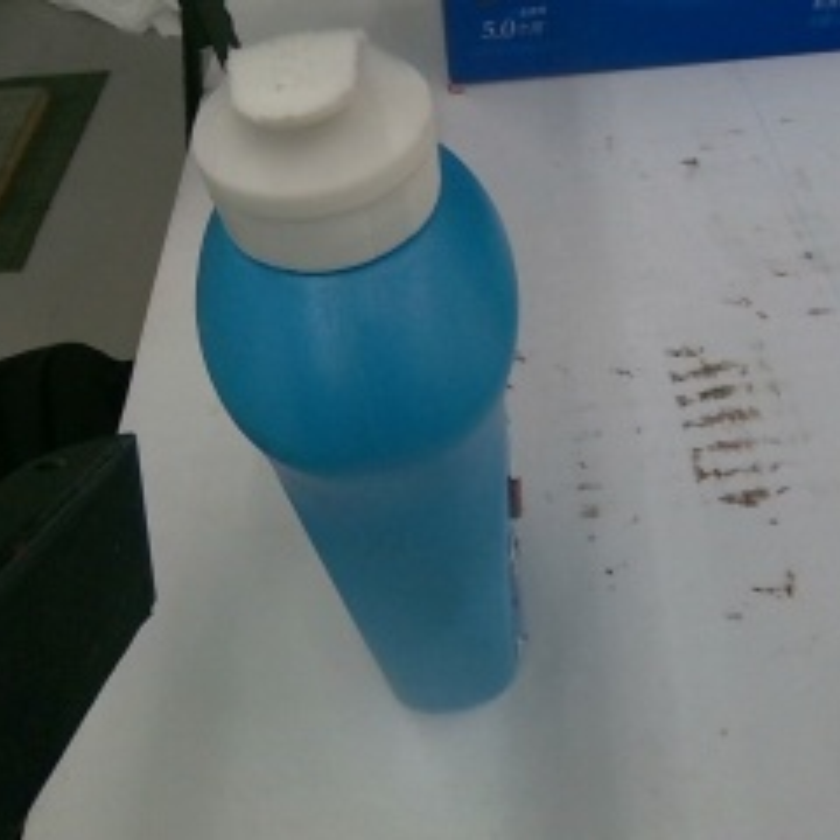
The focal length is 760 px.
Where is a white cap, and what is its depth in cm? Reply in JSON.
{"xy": [313, 134], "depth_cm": 9.0}
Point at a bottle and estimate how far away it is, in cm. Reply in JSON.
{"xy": [355, 271], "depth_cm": 10.2}
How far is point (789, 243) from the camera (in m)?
0.329
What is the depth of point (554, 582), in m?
0.256
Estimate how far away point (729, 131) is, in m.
0.372
